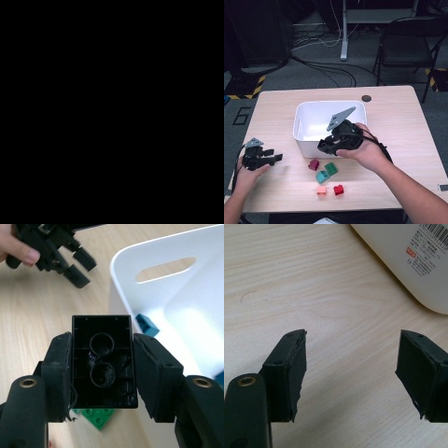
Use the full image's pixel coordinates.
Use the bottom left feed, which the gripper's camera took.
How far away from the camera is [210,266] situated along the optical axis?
289mm

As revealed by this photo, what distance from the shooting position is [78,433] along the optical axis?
0.257 metres

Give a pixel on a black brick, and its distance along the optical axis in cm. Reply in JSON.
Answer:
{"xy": [102, 359], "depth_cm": 10.3}

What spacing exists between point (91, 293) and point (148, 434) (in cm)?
24.2

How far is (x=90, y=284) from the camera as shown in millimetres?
378

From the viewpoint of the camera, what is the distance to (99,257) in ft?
1.361

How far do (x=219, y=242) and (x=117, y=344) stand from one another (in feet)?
0.737

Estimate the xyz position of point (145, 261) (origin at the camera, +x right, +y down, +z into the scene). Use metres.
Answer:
(0.037, -0.085, 0.239)

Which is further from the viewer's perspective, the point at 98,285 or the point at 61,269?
the point at 98,285

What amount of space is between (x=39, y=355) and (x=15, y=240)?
169mm

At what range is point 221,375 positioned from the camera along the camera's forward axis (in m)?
0.289

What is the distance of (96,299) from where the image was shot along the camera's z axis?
0.363 metres

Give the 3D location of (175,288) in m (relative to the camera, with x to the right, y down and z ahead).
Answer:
(0.093, -0.070, 0.315)

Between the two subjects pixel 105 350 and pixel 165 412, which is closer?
pixel 165 412

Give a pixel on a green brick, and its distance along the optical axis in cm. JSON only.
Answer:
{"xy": [98, 416], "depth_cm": 25.1}

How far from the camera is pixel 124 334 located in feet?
0.374

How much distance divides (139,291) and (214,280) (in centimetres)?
10.6

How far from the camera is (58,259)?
27.9 centimetres
